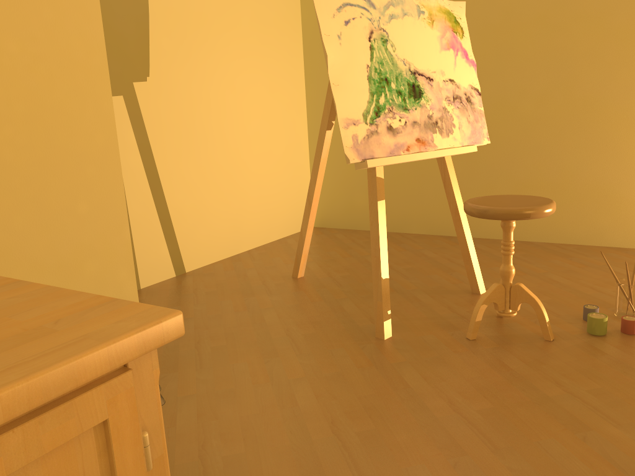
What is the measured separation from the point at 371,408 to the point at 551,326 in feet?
3.29

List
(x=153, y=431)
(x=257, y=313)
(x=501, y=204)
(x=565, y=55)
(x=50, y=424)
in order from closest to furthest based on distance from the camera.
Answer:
(x=50, y=424) < (x=153, y=431) < (x=501, y=204) < (x=257, y=313) < (x=565, y=55)

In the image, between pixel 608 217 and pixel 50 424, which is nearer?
pixel 50 424

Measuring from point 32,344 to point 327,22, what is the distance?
6.15 feet

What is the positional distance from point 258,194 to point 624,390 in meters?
2.81

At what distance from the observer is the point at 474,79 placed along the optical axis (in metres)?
2.77

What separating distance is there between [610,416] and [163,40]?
2.91 m

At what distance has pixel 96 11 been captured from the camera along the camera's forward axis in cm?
127

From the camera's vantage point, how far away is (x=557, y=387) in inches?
71.6

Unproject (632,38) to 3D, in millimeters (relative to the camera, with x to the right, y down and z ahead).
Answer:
(1855, -1179, 3241)

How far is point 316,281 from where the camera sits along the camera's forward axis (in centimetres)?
315

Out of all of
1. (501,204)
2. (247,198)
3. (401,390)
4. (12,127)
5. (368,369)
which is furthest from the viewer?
(247,198)

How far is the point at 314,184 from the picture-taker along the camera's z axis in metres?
2.97

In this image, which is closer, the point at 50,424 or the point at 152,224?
the point at 50,424

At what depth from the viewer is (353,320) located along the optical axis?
252 centimetres

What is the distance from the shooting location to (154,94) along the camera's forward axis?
3183 mm

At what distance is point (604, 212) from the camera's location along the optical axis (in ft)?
11.5

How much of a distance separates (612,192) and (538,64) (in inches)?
37.1

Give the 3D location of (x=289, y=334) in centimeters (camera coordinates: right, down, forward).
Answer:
(-12, 42, 239)

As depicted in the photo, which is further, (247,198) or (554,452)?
(247,198)

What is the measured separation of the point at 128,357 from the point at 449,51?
2476 millimetres

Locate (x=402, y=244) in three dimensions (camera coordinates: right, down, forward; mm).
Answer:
(603, 46, 3917)

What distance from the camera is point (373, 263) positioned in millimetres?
2318
